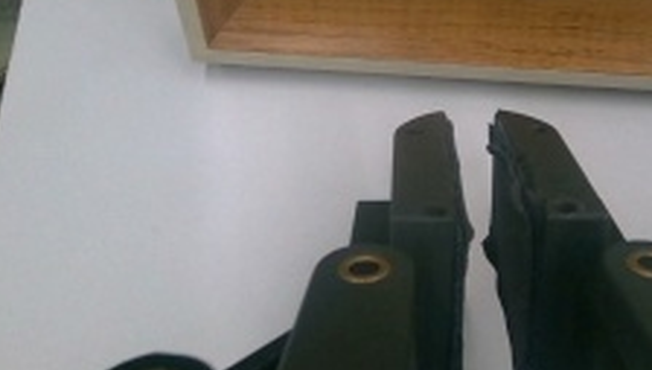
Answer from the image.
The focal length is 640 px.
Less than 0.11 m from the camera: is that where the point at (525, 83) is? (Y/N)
N
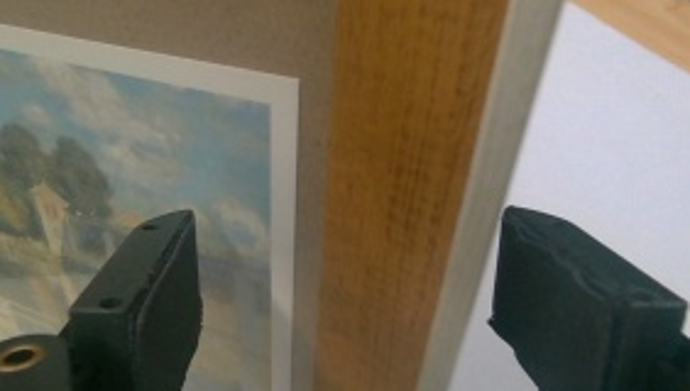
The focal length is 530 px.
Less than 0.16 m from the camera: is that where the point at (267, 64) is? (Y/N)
Y
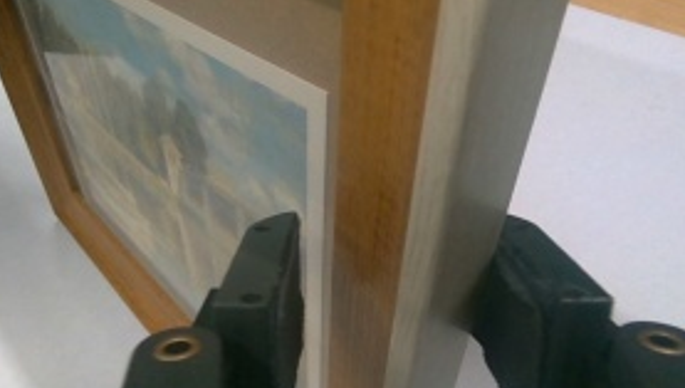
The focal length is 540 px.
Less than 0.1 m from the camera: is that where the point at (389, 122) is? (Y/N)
Y
